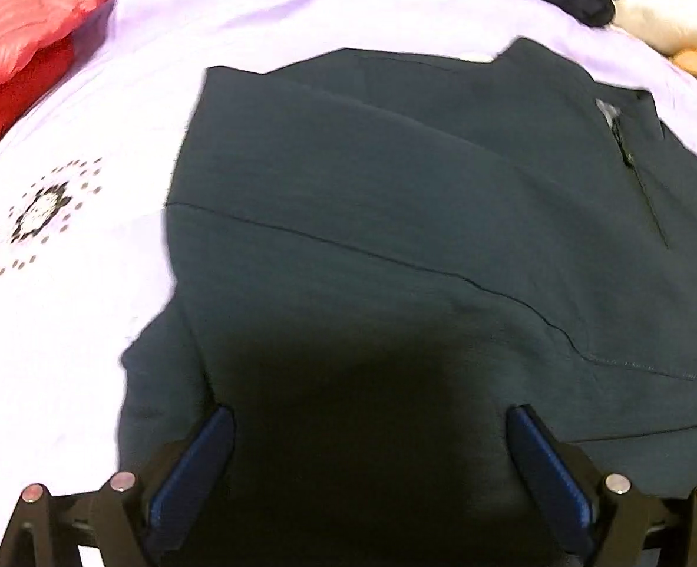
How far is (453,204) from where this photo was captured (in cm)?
14.6

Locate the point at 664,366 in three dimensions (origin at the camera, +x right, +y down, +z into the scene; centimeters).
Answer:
(14.5, 3.6, 11.6)

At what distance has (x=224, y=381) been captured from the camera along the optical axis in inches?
4.54

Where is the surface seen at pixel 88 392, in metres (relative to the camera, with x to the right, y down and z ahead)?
(-0.109, 0.042, 0.117)

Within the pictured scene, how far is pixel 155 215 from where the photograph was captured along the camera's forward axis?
167mm

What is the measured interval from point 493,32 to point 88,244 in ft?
1.34

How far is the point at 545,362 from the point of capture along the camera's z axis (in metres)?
0.12

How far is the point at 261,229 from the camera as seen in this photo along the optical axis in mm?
137

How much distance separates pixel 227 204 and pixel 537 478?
14.6 centimetres

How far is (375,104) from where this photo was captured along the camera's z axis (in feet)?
0.61

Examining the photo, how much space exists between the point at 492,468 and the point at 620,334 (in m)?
0.09

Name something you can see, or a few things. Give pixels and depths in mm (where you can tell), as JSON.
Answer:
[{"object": "lilac bedsheet", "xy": [43, 317]}, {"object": "white plush toy", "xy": [691, 45]}, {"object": "dark teal zip-neck pullover", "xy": [397, 216], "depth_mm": 142}]

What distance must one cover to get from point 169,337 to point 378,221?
0.09 metres

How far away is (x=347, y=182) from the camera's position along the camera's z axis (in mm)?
147

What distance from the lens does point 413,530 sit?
0.09 m

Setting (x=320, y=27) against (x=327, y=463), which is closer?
(x=327, y=463)

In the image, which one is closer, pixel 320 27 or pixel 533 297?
pixel 533 297

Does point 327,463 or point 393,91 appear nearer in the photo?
point 327,463
